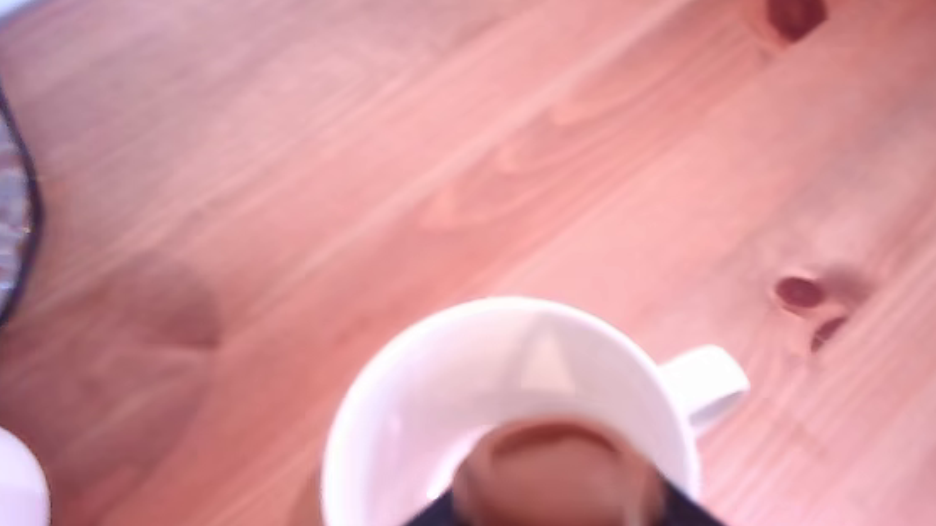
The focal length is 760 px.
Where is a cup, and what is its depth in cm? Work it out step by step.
Pixel: (489, 363)
Edge pixels: (325, 453), (738, 366)
Span in pixels = √((738 - 325)² + (453 - 366)²) = 422 px
True span ≈ 10.1 cm
Distance from the camera = focal length · true span / span in pixels = 760 · 10.1 / 422 = 18.2 cm
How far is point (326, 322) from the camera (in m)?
0.262
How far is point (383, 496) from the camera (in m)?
0.185
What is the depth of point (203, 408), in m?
0.249
